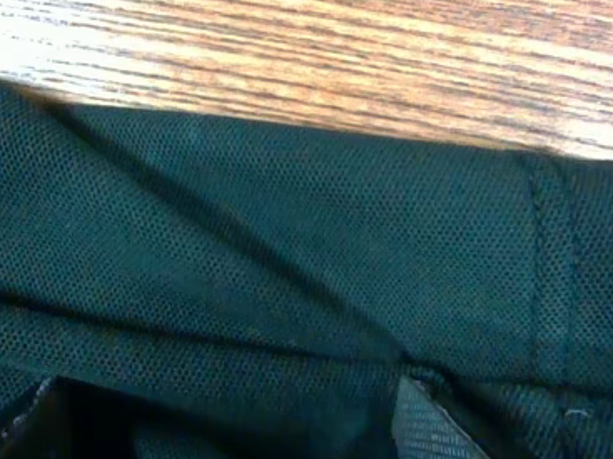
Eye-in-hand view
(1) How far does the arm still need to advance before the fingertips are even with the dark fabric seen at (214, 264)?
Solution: 1.5 cm
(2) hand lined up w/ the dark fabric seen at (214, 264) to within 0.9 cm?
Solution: Nope
